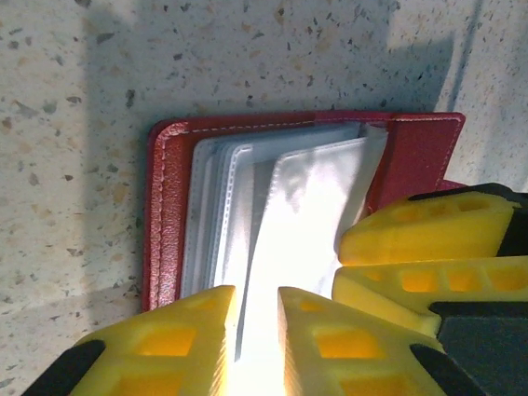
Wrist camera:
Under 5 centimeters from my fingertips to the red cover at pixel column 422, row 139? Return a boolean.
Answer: False
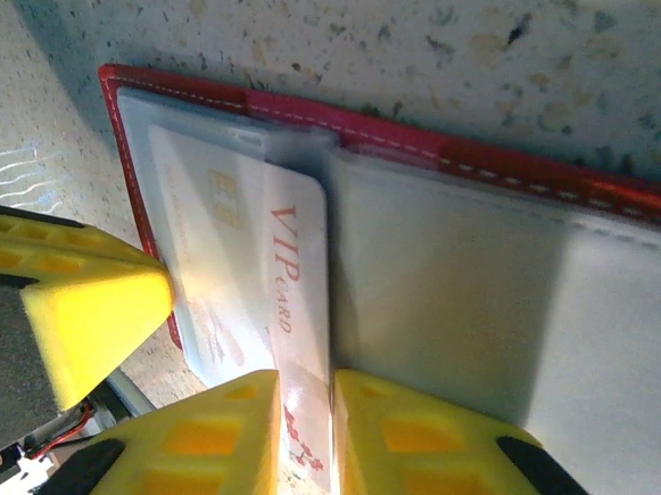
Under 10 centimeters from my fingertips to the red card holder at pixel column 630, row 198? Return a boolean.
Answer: True
